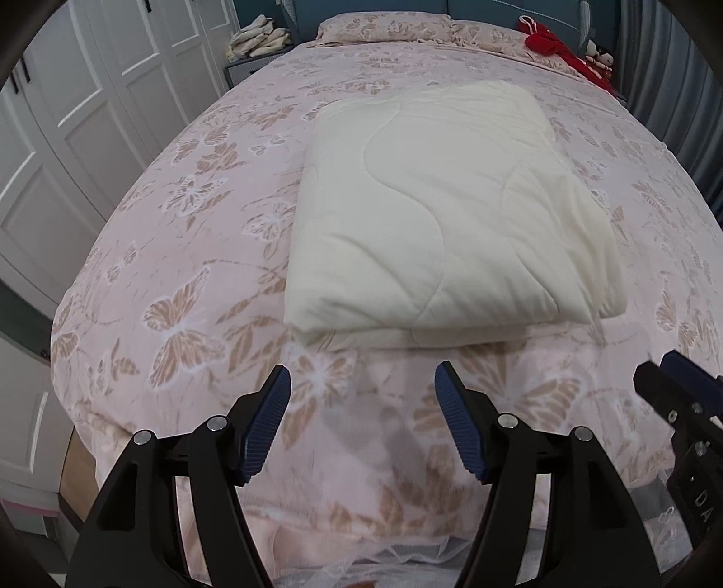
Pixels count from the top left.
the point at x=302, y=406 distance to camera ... 205 mm
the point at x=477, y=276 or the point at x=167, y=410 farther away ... The point at x=167, y=410
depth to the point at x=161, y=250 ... 312 mm
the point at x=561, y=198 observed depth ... 145 mm
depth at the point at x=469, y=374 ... 207 mm
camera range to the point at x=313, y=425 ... 197 mm
